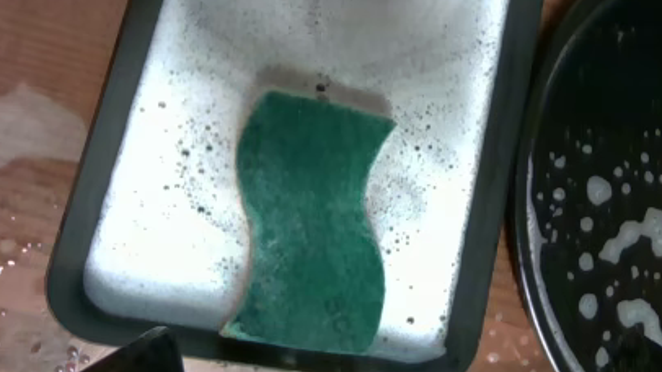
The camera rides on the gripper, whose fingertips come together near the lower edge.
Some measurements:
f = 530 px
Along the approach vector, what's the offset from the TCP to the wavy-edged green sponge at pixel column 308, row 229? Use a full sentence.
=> The axial distance from the jaws to the wavy-edged green sponge at pixel column 308, row 229 is 14 centimeters.
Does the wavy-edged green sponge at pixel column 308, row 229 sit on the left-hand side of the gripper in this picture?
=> Yes
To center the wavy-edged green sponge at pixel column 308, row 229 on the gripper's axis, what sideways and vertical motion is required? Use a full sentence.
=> Aligning the claw with the wavy-edged green sponge at pixel column 308, row 229 in the end effector's frame takes 4 centimeters left and 6 centimeters down.
